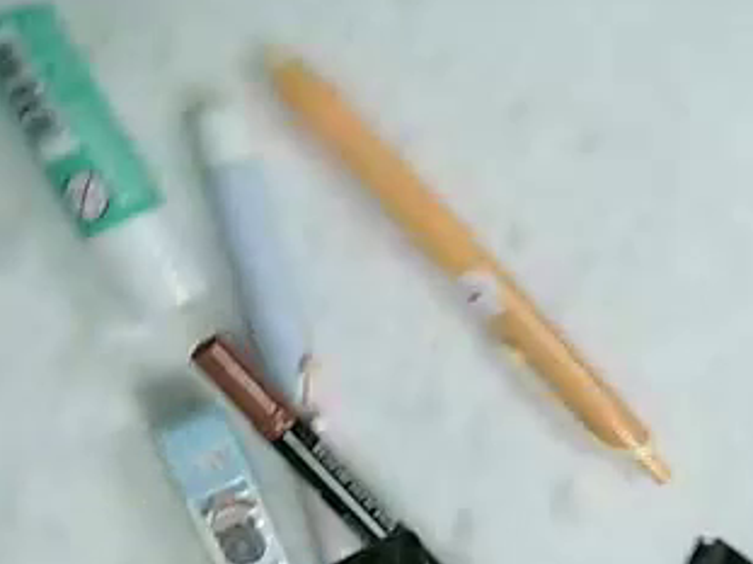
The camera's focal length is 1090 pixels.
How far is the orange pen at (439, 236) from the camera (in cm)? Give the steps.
Physical span ≈ 15.5 cm
Edge pixels: (267, 52), (667, 481)
Span in pixels = √((667 - 267)² + (481 - 52)²) = 587 px
Depth = focal length · physical span / span in pixels = 1090 · 15.5 / 587 = 28.8 cm
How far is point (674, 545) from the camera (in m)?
0.312
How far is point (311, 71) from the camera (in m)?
0.264
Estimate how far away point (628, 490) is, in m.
0.305
